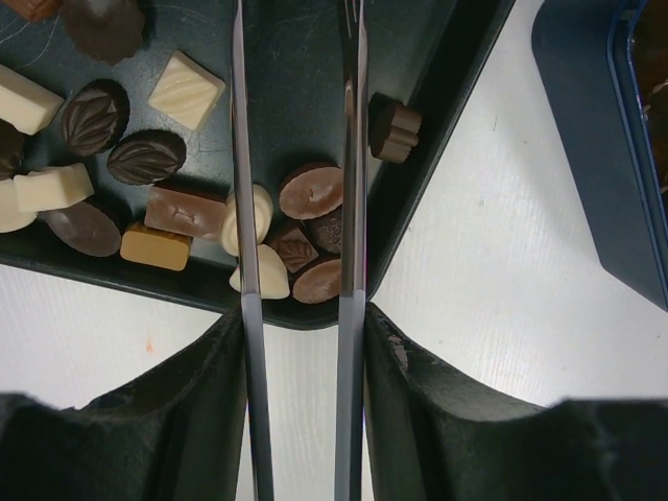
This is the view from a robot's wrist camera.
- What's the camera depth reading for the tray seen at 434,36 in cm?
- Around 20.9 cm.
- The tray seen at 434,36 is how far from the chocolate seen at 96,112 in cm?
- Around 15.6 cm.
- How far off is the chocolate seen at 96,112 from whoever took this picture in cm?
- Around 19.2 cm.
